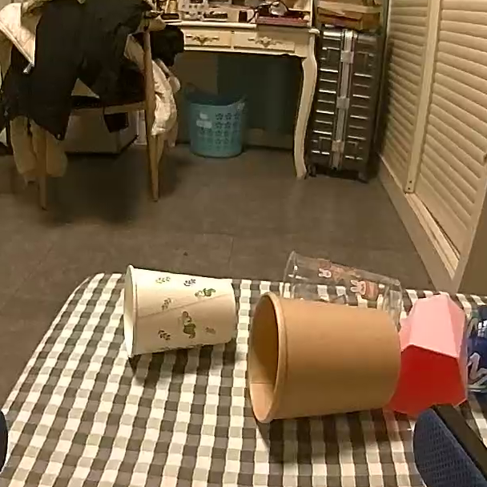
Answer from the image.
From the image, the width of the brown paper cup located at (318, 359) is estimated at 2.9 inches.
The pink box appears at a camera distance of 13.1 inches.
